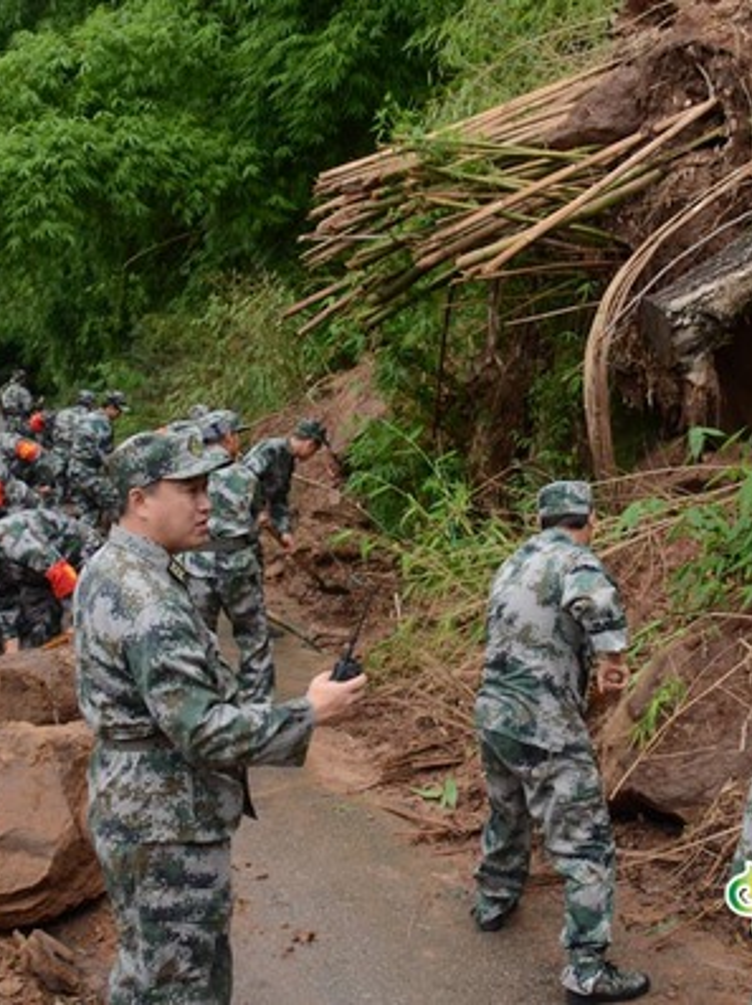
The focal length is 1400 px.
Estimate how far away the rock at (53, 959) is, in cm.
504.7
